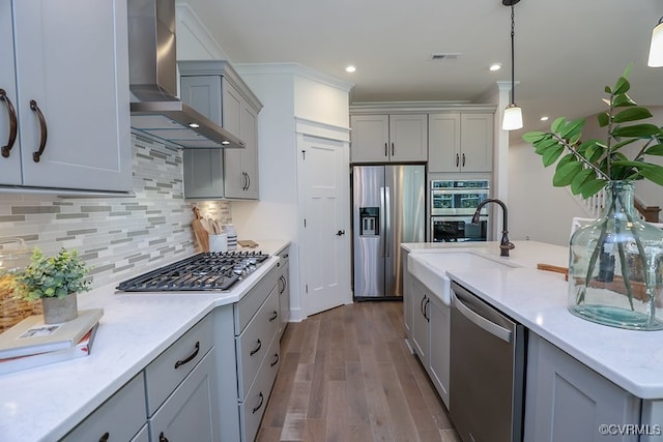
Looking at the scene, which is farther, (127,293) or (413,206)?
(413,206)

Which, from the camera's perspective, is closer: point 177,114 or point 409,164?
point 177,114

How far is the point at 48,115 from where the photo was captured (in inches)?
30.0

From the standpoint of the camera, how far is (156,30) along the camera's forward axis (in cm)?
145

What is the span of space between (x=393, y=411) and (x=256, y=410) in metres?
0.84

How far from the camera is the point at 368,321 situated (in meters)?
3.25

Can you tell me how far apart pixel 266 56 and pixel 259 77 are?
270 millimetres

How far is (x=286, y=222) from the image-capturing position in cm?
326

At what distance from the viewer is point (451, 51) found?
2973 mm

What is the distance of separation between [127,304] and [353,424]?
1389 mm

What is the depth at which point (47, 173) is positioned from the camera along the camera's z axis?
0.75 meters

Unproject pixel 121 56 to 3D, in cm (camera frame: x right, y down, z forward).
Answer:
(-75, -59, 106)

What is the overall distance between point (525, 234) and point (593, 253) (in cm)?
717

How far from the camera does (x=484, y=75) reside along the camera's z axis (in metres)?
3.54

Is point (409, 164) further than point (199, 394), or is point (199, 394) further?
point (409, 164)

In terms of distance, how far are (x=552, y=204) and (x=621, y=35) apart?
4.17m

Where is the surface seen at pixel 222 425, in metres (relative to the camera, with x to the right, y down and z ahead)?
(-0.49, 0.91, 1.32)

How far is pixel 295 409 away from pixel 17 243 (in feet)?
5.39

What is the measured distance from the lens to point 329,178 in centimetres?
359

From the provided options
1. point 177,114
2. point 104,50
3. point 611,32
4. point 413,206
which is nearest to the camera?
point 104,50

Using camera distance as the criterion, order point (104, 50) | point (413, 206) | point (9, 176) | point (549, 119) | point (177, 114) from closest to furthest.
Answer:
point (9, 176) < point (104, 50) < point (177, 114) < point (413, 206) < point (549, 119)

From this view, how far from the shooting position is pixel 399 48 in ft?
9.48

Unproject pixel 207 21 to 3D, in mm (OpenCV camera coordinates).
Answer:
(-1006, -1624, 2412)
